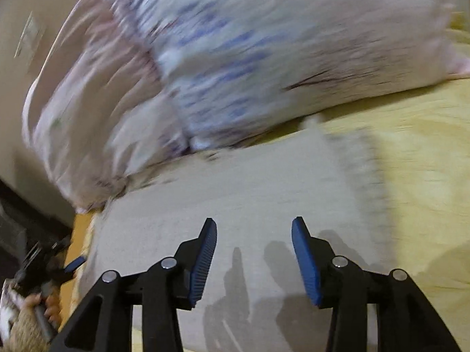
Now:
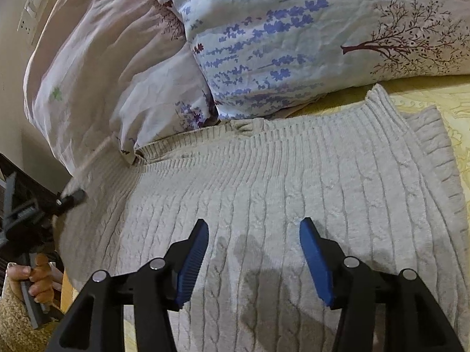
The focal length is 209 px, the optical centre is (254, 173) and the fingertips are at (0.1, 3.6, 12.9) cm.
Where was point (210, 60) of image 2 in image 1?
[184, 102]
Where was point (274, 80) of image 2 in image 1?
[235, 117]
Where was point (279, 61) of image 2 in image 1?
[237, 102]
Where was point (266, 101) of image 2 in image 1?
[230, 134]
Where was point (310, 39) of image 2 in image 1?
[259, 82]
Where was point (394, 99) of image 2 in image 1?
[335, 123]
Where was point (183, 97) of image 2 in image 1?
[164, 131]
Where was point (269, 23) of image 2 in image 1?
[227, 71]
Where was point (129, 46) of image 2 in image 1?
[119, 88]
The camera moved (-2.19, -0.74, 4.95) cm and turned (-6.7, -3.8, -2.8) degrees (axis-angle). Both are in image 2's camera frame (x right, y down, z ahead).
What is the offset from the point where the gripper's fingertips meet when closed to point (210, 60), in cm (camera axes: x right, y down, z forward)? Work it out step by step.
Match in image 1: (184, 102)
Lens distortion: too large to triangulate
Depth by eye ~ 18.0 cm
Right of the camera ~ -4.4 cm
Down from the camera ~ -11.1 cm
From the fingertips = (right, down, depth) - fingertips = (-4.4, -11.1, 18.0) - (0.1, 3.6, 12.9) = (-4.5, -14.7, 5.1) cm
Between the fingers? no
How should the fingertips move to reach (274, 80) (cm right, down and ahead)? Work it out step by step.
Match in image 1: (235, 117)
Lens distortion: too large to triangulate
Depth by eye ~ 17.5 cm
Right of the camera ~ 1.8 cm
Down from the camera ~ -8.5 cm
From the fingertips = (right, down, depth) - fingertips = (1.8, -8.5, 17.5) - (0.1, 3.6, 12.9) = (1.7, -12.1, 4.6) cm
Between the fingers? no
